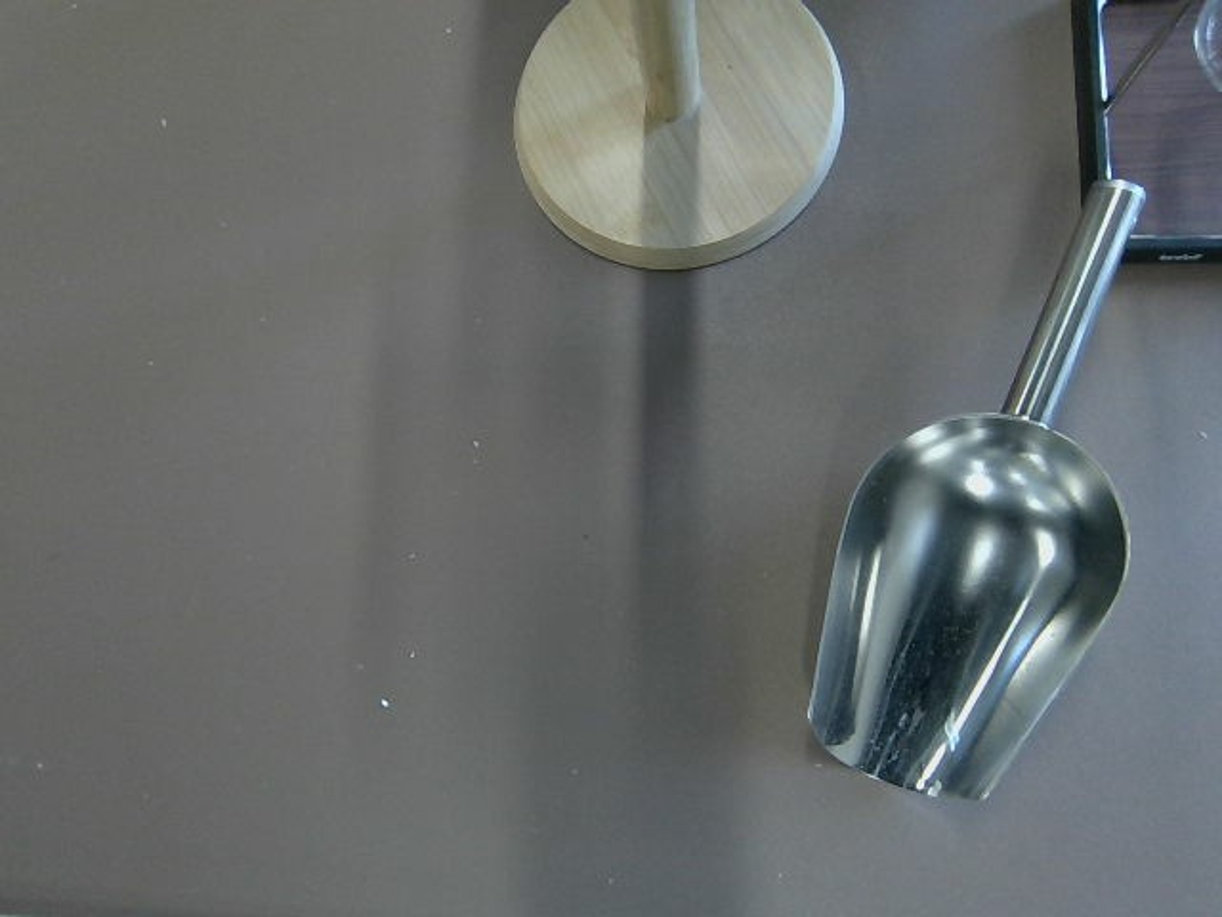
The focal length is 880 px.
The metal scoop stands 5.6 centimetres high.
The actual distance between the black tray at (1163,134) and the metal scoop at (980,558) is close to 20.4 centimetres.
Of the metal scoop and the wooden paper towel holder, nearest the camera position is the metal scoop.
